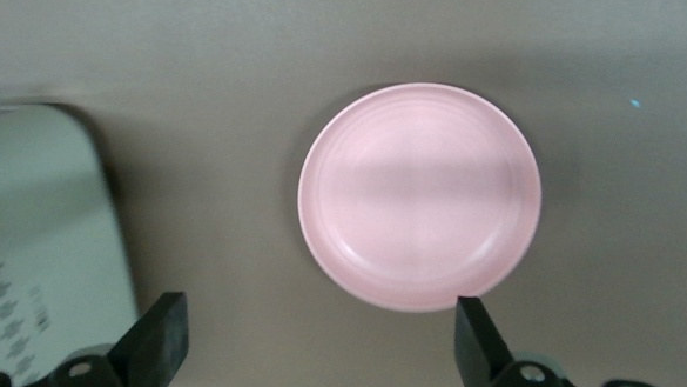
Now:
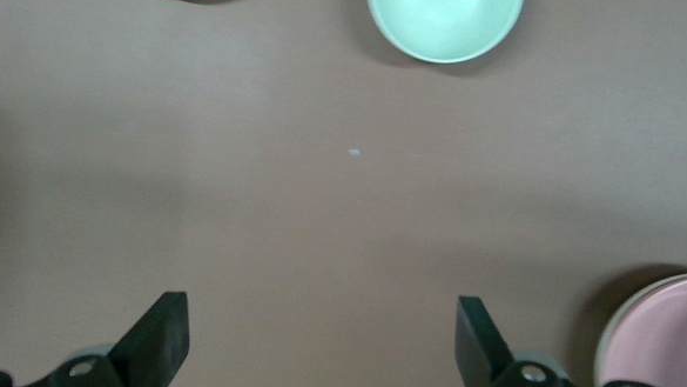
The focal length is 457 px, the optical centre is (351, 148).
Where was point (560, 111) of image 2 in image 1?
out of view
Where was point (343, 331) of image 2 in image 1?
[629, 308]
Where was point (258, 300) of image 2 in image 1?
[527, 293]
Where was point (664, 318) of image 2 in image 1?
out of view
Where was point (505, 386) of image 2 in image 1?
on the gripper
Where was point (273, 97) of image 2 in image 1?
[525, 52]
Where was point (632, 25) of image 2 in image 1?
out of view
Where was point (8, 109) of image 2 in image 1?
[186, 129]
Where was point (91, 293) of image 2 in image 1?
[327, 319]
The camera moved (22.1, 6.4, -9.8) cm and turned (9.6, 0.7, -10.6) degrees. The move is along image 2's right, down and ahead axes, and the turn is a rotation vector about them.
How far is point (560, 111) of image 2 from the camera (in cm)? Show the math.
In image 1: out of view, so can't triangulate
Depth by eye ≈ 45.3 cm
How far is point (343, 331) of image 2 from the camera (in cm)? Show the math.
In image 1: (629, 308)
Lens distortion: small
Without the rotation = (629, 308) rotated by (-9.6, -0.7, 10.6) degrees = (601, 452)
Shift in x = 601 − 343 = 258 px
Pixels from centre = 601 − 351 = 250 px
Depth = (focal length × move right − pixels from centre × move ahead) ÷ shift = (457 × 22.1 − 250 × (-9.8)) ÷ 258 = (10099.7 − (-2450)) ÷ 258 = 12549.7 ÷ 258 = 48.6 cm
